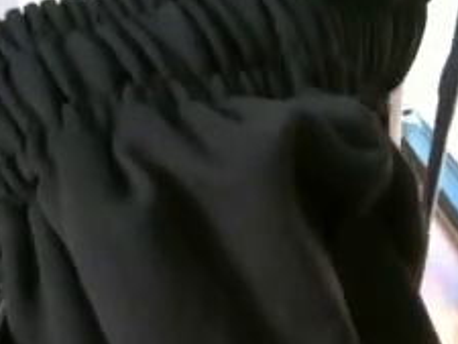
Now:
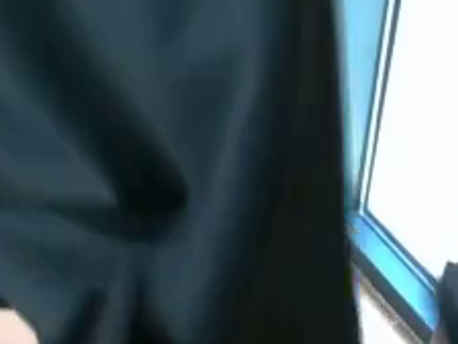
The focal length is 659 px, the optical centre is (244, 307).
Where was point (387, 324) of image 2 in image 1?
out of view
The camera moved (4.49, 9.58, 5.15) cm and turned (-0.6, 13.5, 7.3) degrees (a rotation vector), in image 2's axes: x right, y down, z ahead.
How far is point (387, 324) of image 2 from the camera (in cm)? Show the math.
Same point in image 1: out of view, so can't triangulate
Depth ≈ 150.7 cm
